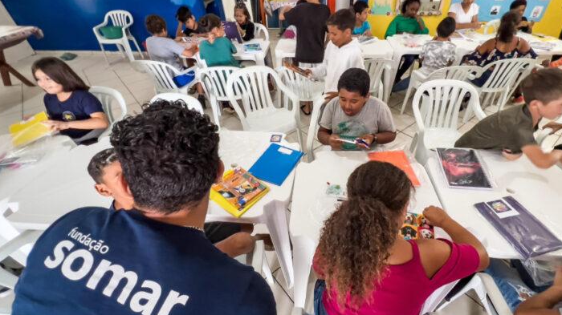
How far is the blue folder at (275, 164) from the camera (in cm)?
155.0
